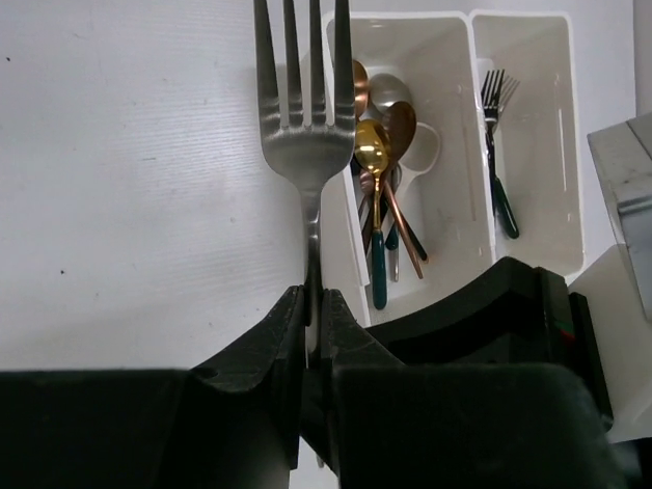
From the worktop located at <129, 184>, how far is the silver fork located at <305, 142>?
about 0.241 m
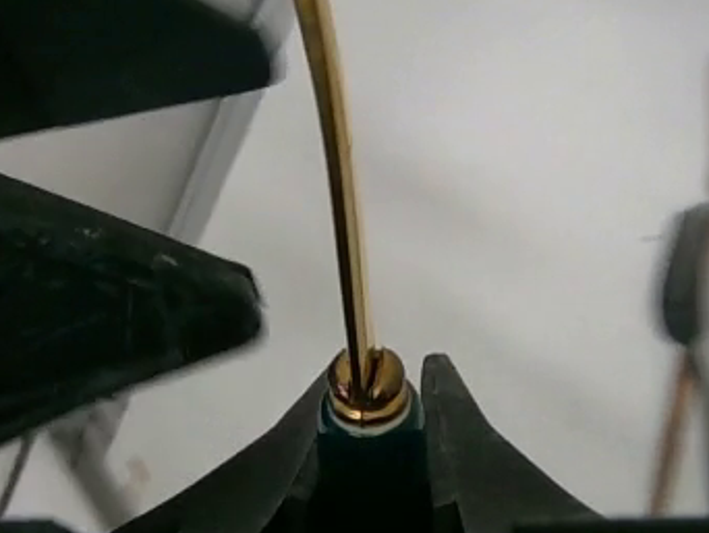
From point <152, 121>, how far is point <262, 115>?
about 0.152 m
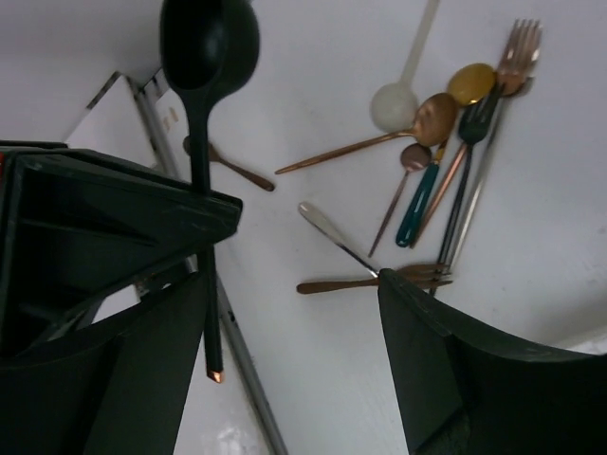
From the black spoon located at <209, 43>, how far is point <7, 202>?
about 0.099 m
